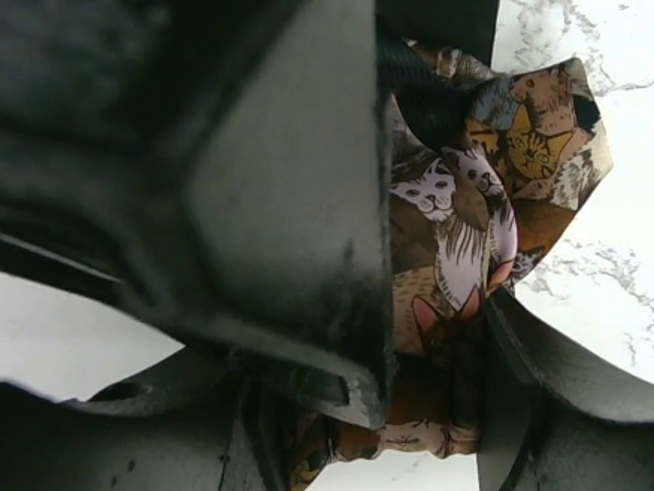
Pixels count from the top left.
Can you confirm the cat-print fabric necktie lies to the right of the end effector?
yes
